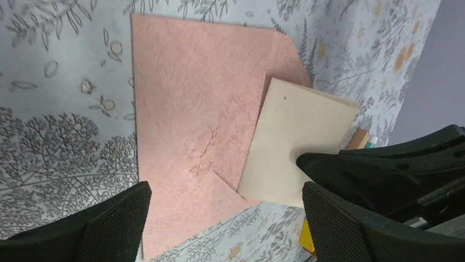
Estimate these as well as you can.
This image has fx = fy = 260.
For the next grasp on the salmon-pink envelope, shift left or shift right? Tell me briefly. The answer is left.
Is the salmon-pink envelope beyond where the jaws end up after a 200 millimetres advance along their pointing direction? no
